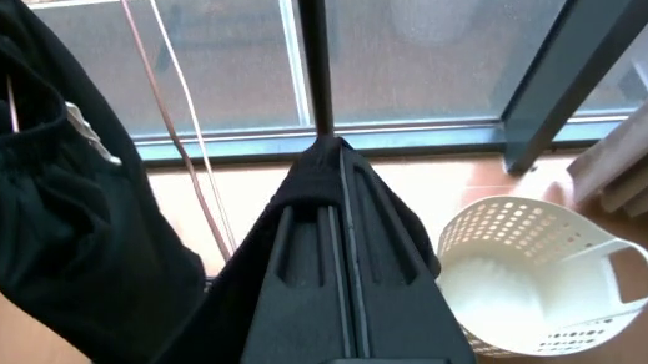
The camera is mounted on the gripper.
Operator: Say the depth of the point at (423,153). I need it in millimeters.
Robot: 1449 mm.
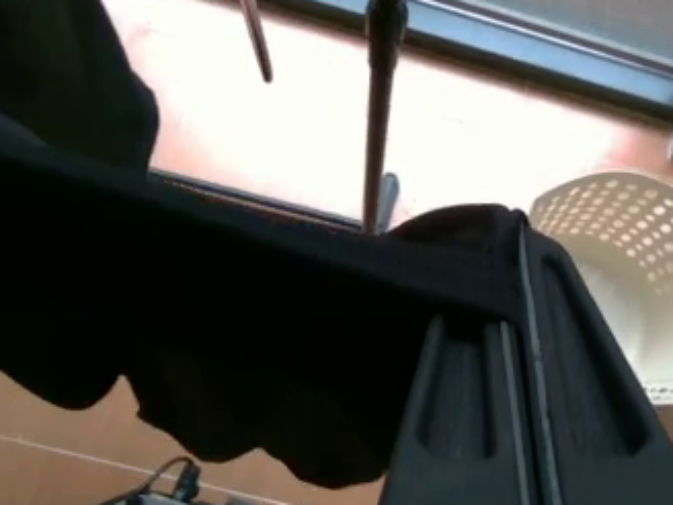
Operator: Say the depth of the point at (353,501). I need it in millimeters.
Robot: 1179 mm.
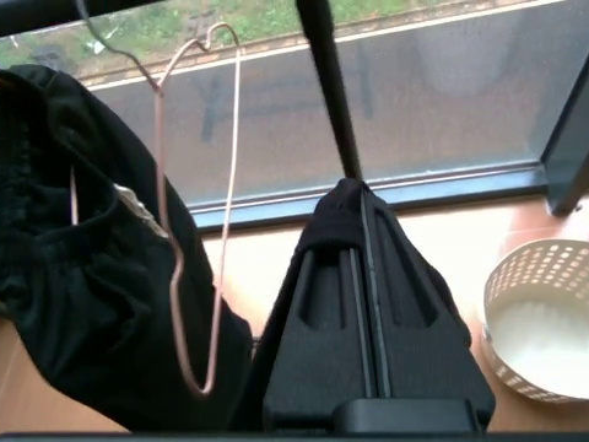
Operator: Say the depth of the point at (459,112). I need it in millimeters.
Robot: 1131 mm.
